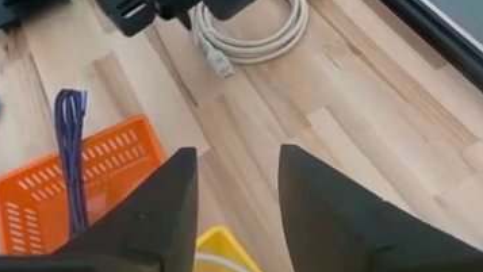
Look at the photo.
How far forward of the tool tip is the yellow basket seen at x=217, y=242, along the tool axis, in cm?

17.8 centimetres

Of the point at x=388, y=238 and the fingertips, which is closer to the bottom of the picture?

The point at x=388, y=238

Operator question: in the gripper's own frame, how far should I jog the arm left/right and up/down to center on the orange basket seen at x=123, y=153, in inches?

Left 3.3 inches; down 6.0 inches

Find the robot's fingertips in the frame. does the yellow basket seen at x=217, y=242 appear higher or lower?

Lower

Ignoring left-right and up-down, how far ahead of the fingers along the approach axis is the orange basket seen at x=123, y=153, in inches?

11.2 inches

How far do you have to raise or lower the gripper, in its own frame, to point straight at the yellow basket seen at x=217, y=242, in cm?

Down 17.2 centimetres

